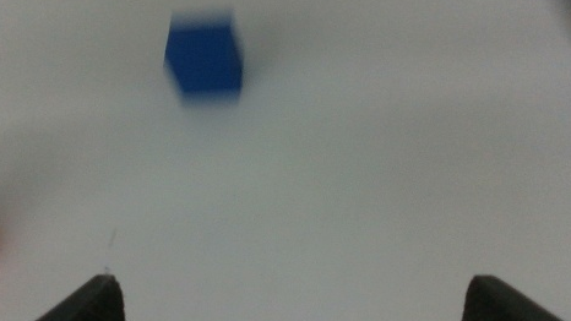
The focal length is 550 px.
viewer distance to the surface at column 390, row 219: 14.6 in
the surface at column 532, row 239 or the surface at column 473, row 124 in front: the surface at column 532, row 239
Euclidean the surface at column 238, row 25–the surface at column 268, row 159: 6.3 in
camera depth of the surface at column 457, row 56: 17.7 in
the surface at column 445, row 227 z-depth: 14.3 in
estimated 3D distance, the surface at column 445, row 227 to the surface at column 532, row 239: 2.0 in
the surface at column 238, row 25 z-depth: 20.0 in
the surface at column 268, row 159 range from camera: 16.2 in
